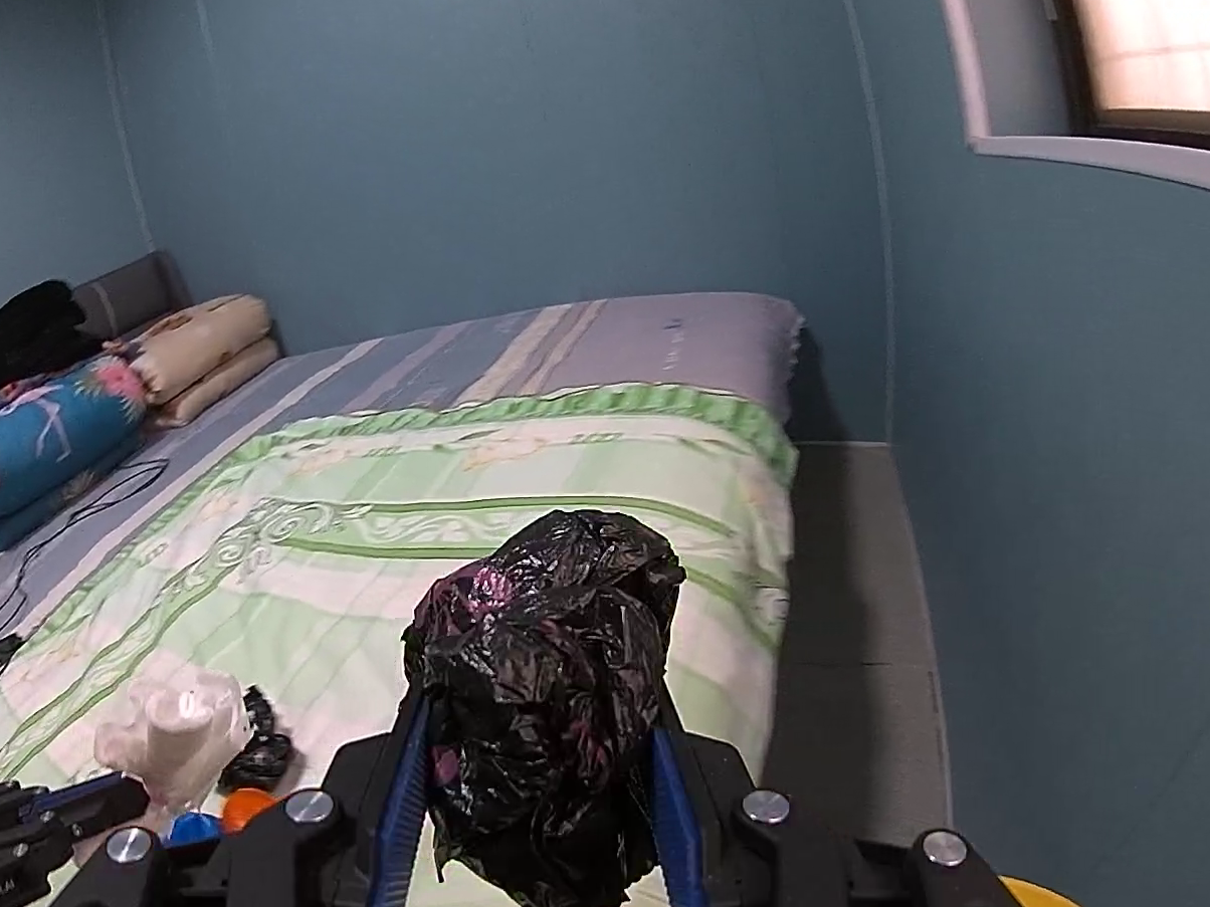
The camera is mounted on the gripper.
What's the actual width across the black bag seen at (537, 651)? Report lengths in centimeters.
3.9 centimeters

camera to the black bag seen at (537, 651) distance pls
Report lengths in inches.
4.0 inches

